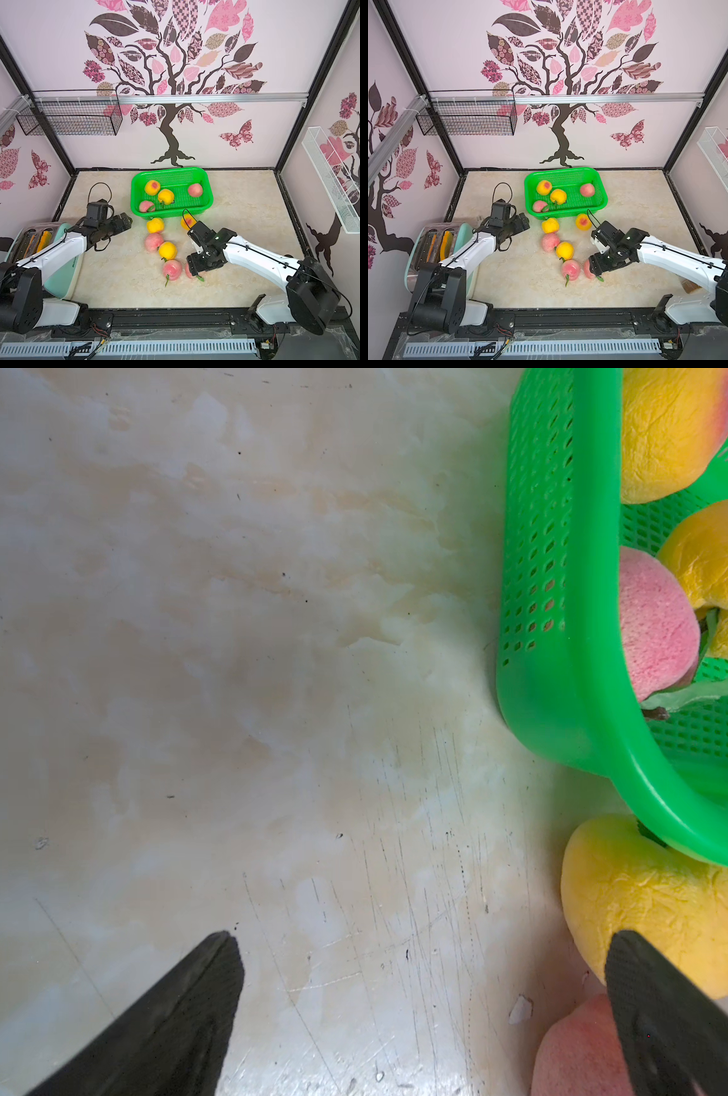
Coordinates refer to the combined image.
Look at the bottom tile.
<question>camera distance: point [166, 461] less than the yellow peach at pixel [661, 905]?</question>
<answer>No</answer>
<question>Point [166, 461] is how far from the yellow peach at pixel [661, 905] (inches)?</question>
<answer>9.3 inches</answer>
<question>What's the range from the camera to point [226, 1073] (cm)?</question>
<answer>15.4 centimetres</answer>
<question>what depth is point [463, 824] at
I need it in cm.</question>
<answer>18.8 centimetres</answer>
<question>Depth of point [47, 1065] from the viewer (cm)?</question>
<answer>14.2 centimetres</answer>
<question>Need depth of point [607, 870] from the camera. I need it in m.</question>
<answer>0.156 metres</answer>
